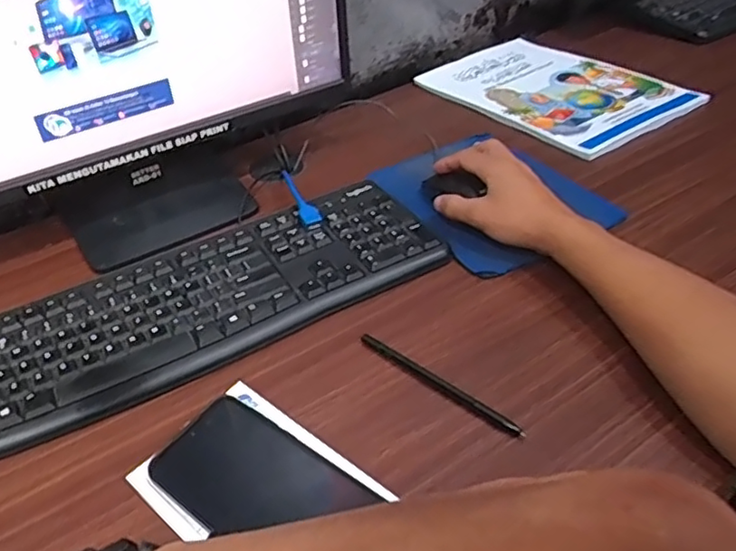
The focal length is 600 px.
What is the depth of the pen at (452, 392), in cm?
44.7
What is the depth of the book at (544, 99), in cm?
80.3
